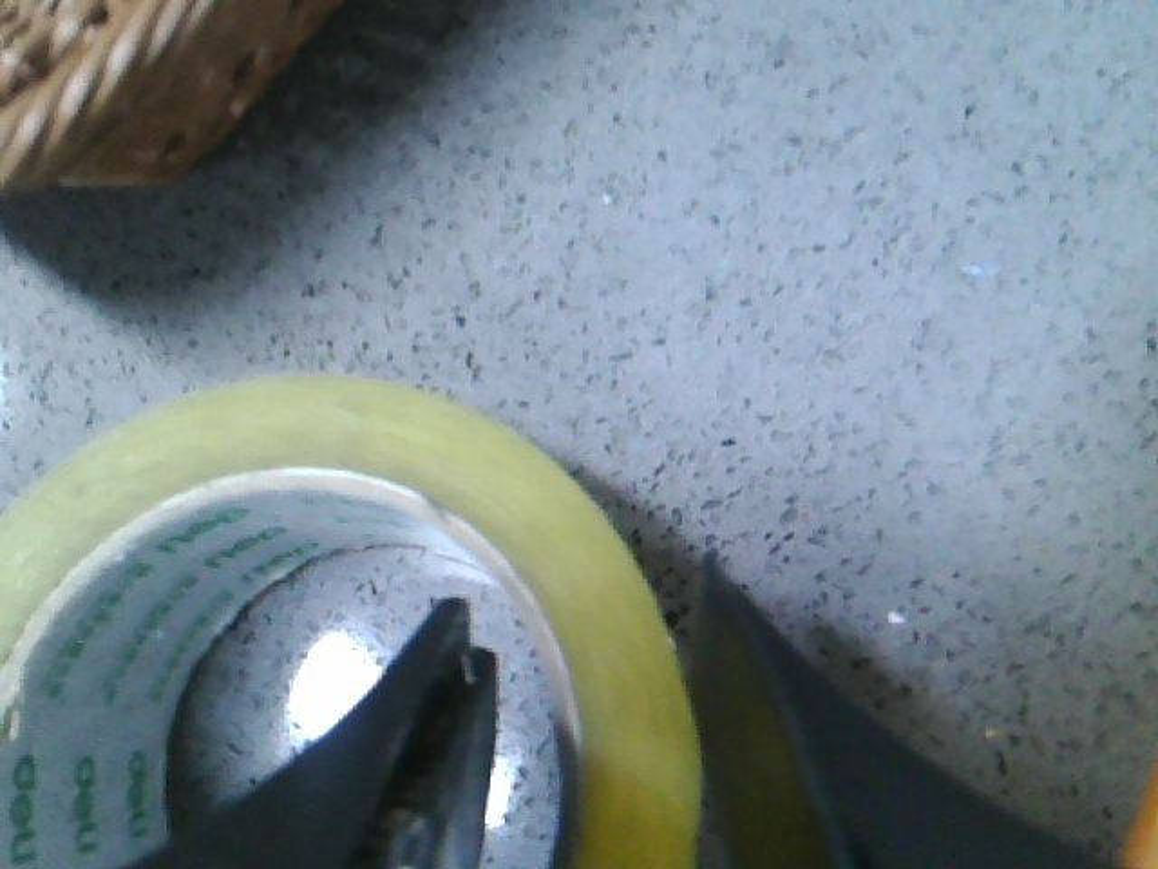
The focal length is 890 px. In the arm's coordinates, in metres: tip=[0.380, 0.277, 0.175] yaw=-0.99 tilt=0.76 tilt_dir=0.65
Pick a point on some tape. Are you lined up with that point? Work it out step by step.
Tape: pixel (138, 547)
Going straight down, the gripper lands at: (596, 658)
Error right in the picture ≈ -0.064 m
Error up in the picture ≈ 0.017 m
Picture right, in the arm's axes = (cos(yaw), sin(yaw)) = (cos(-0.99), sin(-0.99)) = (0.549, -0.836)
Picture up, in the arm's axes = (-sin(yaw), cos(yaw)) = (0.836, 0.549)
Move = error right * picture right + error up * picture up = -0.064 * (0.549, -0.836) + 0.017 * (0.836, 0.549) = (-0.021, 0.063) m
Target = tip + move = (0.380, 0.277) + (-0.021, 0.063) = (0.359, 0.340) m
Distance to move = sqrt((-0.021)^2 + 0.063^2) = 0.066 m
Lined up (within 0.02 m)? 0.066 >= 0.02, so no
